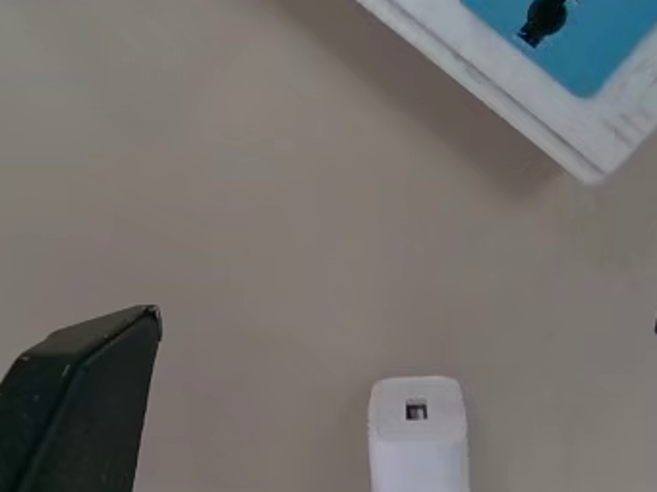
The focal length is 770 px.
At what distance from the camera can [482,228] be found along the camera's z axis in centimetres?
18.0

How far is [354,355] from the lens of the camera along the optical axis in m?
0.19

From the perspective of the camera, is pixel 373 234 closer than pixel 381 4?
No

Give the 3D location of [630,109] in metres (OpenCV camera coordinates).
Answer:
(0.057, -0.026, 0.143)

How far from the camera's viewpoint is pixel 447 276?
0.18 metres

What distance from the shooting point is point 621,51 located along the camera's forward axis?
139 millimetres

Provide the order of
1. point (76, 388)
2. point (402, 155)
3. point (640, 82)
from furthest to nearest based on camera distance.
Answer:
1. point (402, 155)
2. point (640, 82)
3. point (76, 388)

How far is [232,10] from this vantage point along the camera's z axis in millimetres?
172

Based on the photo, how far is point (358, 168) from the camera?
0.18 meters

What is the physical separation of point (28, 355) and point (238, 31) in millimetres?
113

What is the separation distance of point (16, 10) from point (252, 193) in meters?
0.07

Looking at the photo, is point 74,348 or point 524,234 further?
point 524,234

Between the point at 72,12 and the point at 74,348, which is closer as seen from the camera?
the point at 74,348

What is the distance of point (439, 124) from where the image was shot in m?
0.17

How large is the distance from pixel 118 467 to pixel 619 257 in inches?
5.11

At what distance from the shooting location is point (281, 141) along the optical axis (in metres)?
0.18

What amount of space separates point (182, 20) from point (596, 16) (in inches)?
3.52

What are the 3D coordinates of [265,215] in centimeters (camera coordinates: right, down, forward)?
(-1.5, -0.7, 18.4)

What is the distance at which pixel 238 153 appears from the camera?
0.594ft

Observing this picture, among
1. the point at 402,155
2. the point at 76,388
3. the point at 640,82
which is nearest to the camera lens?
the point at 76,388

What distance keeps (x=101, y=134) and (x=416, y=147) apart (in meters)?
0.07

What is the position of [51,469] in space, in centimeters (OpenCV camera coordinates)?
(-2.4, 2.0, 6.7)

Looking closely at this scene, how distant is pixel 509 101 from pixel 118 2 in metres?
0.09
